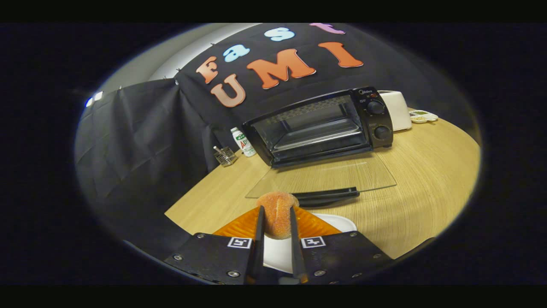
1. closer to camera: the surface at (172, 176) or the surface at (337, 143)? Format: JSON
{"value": "surface at (337, 143)"}
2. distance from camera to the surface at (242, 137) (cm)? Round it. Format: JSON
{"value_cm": 64}
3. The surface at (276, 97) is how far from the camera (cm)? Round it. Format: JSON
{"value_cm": 83}
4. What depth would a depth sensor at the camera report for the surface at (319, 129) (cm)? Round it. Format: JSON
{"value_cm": 40}
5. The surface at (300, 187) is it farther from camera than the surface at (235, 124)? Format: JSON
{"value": false}
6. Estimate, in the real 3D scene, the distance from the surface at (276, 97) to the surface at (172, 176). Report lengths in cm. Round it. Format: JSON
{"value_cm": 97}
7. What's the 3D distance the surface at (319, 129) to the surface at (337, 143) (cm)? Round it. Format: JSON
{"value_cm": 11}
